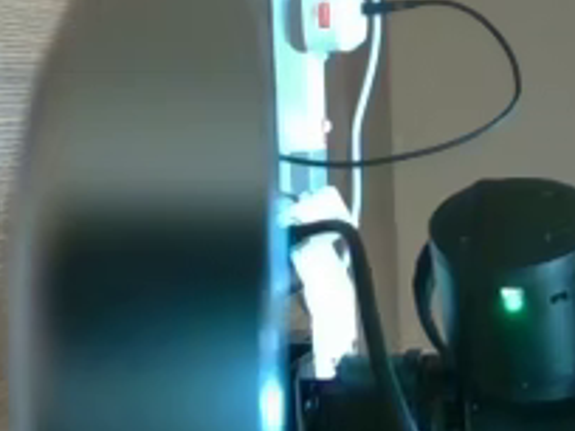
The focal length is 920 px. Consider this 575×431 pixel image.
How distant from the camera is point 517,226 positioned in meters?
0.327

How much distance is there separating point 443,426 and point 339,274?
72 millimetres

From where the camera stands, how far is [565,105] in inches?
38.21

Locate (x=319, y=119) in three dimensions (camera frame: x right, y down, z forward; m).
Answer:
(0.021, -0.071, 0.671)

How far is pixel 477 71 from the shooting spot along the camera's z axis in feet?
3.240

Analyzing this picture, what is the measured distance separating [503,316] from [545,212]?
4.0cm

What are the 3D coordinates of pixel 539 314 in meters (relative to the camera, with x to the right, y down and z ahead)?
(0.081, 0.032, 0.317)

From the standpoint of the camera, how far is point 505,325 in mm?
322

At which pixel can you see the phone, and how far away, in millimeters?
(153, 285), 51 millimeters

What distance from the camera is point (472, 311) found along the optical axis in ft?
1.061

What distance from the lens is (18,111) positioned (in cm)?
34.4

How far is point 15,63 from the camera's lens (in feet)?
1.121

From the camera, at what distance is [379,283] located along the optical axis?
94.9cm
